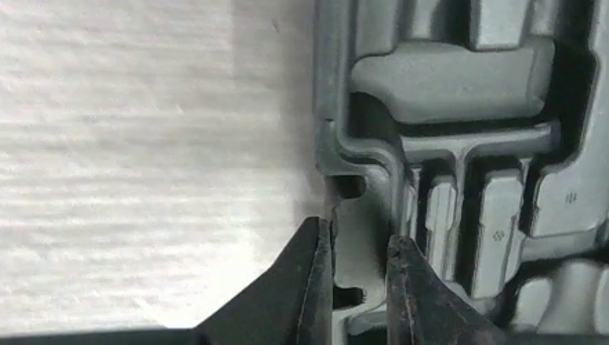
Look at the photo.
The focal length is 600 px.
What depth does the camera see the surface at (131, 15) at? I need it in centimetres. A rough figure will do. 14 cm
What depth does the camera see the surface at (373, 311) at? I need it in centimetres. A rough figure will do. 16 cm
What depth does the camera see the surface at (159, 155) at? I need it in centimetres. A rough figure will do. 16 cm
What depth does the camera see the surface at (54, 35) at? I need it in centimetres. A rough figure will do. 14 cm
What depth does the camera see the surface at (294, 44) at? I need it in centimetres. A rough figure will do. 15 cm
What depth does the camera see the surface at (245, 174) at? I need it in centimetres. A rough figure will do. 17 cm
What's the distance from my viewpoint to the surface at (537, 189)? I need it in centimetres. A rough figure will do. 15 cm
